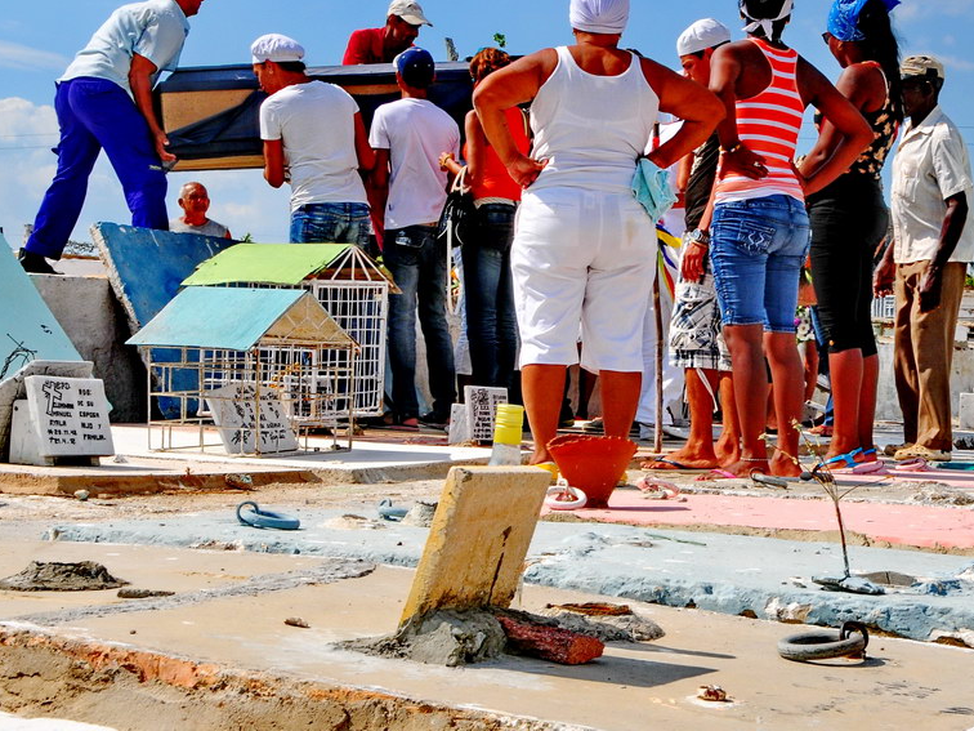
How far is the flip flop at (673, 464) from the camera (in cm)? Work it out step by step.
Endpoints: (642, 462), (716, 464)
True size ≈ 34.5 cm
Apparent size = √((716 − 642)² + (464 − 462)²) = 74 px
Focal length ≈ 1400 px
Depth = focal length × true size ÷ apparent size = 1400 × 34.5 ÷ 74 = 652.7 cm
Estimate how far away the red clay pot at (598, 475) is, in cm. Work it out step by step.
Endpoints: (549, 449), (636, 449)
True size ≈ 30.3 cm
Apparent size = 636 − 549 = 87 px
Depth = focal length × true size ÷ apparent size = 1400 × 30.3 ÷ 87 = 487.6 cm
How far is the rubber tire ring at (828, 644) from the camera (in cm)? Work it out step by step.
Endpoints: (777, 644), (868, 640)
True size ≈ 16.8 cm
Apparent size = √((868 − 777)² + (644 − 640)²) = 91 px
Depth = focal length × true size ÷ apparent size = 1400 × 16.8 ÷ 91 = 258.5 cm
